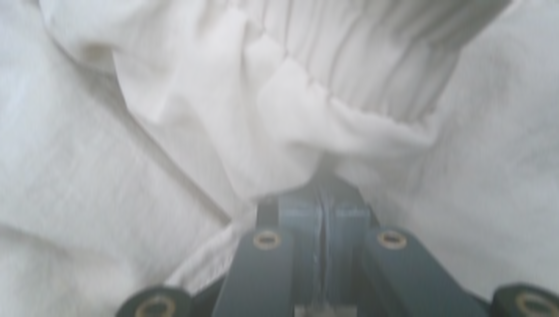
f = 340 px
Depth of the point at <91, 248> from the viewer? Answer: Roughly 9.6 centimeters
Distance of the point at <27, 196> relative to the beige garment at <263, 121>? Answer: Roughly 7.0 centimeters
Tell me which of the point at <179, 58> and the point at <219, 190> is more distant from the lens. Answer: The point at <219, 190>
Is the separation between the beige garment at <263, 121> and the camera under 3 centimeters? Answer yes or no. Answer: No
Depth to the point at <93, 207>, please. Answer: Roughly 9.7 centimeters
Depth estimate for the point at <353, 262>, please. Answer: Roughly 7.9 centimeters
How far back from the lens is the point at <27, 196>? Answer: Roughly 9.4 centimeters
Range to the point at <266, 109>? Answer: Roughly 8.0 centimeters
